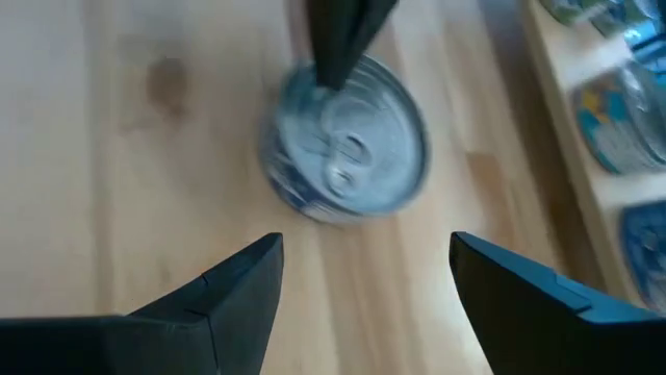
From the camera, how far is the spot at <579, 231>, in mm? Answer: Its depth is about 304 millimeters.
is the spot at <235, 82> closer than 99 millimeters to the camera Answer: no
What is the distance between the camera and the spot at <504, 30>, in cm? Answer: It's roughly 33.7 centimeters from the lens.
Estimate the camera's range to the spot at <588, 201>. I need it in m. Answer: About 0.251 meters.
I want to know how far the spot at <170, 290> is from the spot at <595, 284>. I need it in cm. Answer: Approximately 33.6 centimeters.
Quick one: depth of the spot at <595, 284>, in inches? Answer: Approximately 11.6 inches.
